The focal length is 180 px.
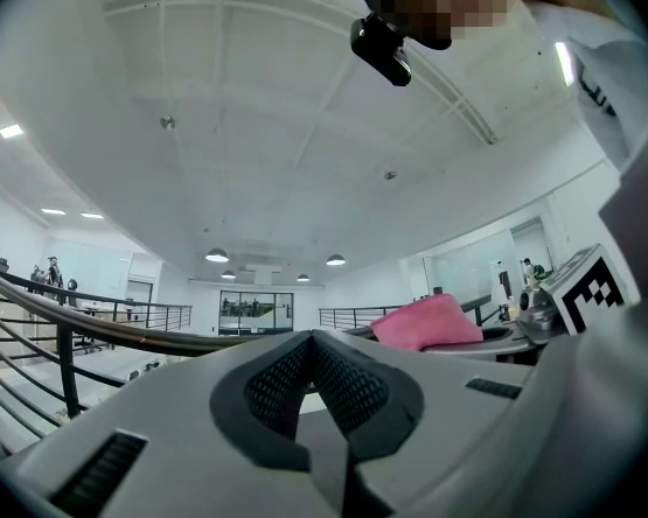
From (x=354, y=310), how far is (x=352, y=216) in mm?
3130

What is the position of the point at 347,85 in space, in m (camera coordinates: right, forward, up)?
(0.332, 1.641, 2.201)

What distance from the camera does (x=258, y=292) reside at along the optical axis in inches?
263.67

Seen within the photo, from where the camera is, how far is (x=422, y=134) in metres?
2.36

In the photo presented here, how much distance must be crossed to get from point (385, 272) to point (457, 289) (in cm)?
226.4

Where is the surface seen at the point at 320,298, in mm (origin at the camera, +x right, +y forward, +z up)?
(-139, 7270, -1630)

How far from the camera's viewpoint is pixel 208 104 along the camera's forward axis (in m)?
1.59

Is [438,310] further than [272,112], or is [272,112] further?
[272,112]

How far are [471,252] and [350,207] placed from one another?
12.353 ft

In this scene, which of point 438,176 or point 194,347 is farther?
point 438,176

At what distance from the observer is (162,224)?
10.211 ft

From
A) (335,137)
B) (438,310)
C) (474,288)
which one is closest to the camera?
(438,310)

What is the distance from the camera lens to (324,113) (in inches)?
80.22

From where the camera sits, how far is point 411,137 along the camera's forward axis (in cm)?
242.1

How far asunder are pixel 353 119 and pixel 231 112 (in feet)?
5.87

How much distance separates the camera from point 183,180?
282.6 centimetres

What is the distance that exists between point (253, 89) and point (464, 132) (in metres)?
3.44

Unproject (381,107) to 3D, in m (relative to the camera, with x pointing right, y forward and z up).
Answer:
(0.853, 1.948, 2.138)

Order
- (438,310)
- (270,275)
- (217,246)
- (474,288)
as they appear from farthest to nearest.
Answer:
(270,275) > (217,246) > (474,288) > (438,310)

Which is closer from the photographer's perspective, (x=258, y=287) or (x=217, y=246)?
(x=217, y=246)

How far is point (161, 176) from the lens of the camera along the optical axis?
8.294 ft

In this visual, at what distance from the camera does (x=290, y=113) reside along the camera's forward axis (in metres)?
1.99

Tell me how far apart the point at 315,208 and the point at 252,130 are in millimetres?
2464
